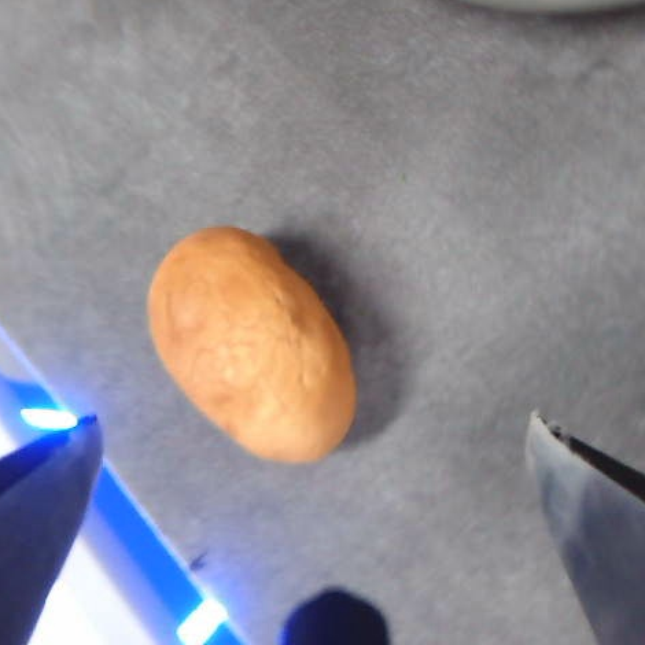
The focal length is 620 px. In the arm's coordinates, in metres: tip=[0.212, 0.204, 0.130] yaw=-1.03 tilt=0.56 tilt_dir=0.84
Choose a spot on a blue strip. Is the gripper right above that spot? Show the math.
Blue strip: at (110, 529)
Going straight down, the gripper lands at: (385, 440)
Gap right in the picture ~ -0.023 m
Gap up in the picture ~ -0.006 m
Picture right, in the arm's axes = (cos(yaw), sin(yaw)) = (cos(-1.03), sin(-1.03)) = (0.515, -0.857)
Picture up, in the arm's axes = (-sin(yaw), cos(yaw)) = (0.857, 0.515)
Move = gap right * picture right + gap up * picture up = -0.023 * (0.515, -0.857) + (-0.006) * (0.857, 0.515) = (-0.017, 0.017) m
Goal = tip + move = (0.212, 0.204) + (-0.017, 0.017) = (0.195, 0.221) m
Length of the move = sqrt((-0.017)**2 + 0.017**2) = 0.024 m
Lined up (within 0.02 m)? 0.024 >= 0.02, so no
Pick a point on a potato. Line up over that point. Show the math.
Potato: at (247, 339)
Going straight down, the gripper lands at: (385, 440)
Gap right in the picture ~ -0.041 m
Gap up in the picture ~ 0.034 m
Picture right, in the arm's axes = (cos(yaw), sin(yaw)) = (cos(-1.03), sin(-1.03)) = (0.515, -0.857)
Picture up, in the arm's axes = (-sin(yaw), cos(yaw)) = (0.857, 0.515)
Move = gap right * picture right + gap up * picture up = -0.041 * (0.515, -0.857) + 0.034 * (0.857, 0.515) = (0.008, 0.053) m
Goal = tip + move = (0.212, 0.204) + (0.008, 0.053) = (0.220, 0.257) m
Length of the move = sqrt(0.008**2 + 0.053**2) = 0.054 m
Already lined up (within 0.02 m)? 0.054 >= 0.02, so no
